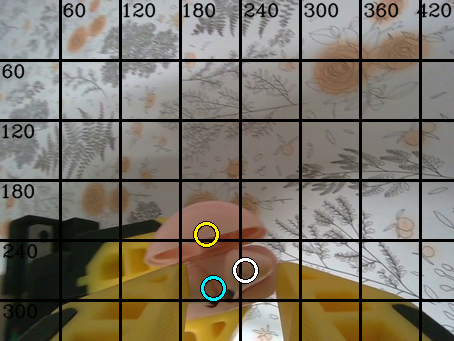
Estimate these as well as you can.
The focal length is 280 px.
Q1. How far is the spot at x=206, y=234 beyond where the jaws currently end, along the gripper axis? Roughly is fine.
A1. approx. 1 cm

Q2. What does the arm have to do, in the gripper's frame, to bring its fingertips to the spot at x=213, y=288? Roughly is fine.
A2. left: 1 cm, then down: 1 cm, then forward: 0 cm

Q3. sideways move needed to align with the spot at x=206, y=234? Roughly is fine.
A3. left: 1 cm

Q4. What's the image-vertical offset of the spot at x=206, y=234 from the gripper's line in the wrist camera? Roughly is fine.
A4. up: 1 cm

